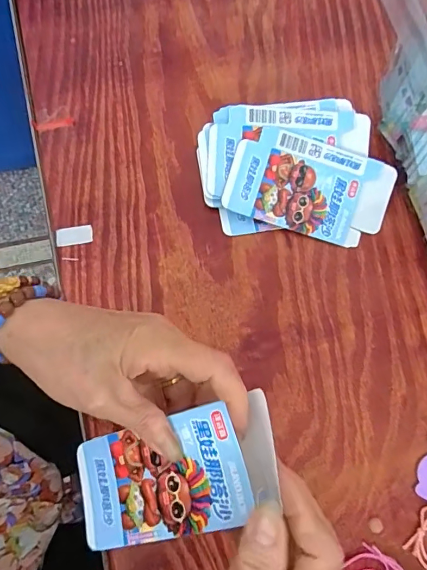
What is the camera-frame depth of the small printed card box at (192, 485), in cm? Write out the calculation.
Opposite edges: (81, 491), (275, 453)
Real size parallel to the image plane ≈ 11.8 cm
Apparent size = √((275 - 81)² + (491 - 453)²) = 198 px
Focal length ≈ 420 px
Distance from the camera = focal length × real size / apparent size = 420 × 11.8 / 198 = 25.0 cm
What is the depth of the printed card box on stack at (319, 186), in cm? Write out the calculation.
Opposite edges: (231, 163), (384, 214)
Real size parallel to the image plane ≈ 14.7 cm
Apparent size = √((384 - 231)² + (214 - 163)²) = 161 px
Distance from the camera = focal length × real size / apparent size = 420 × 14.7 / 161 = 38.3 cm
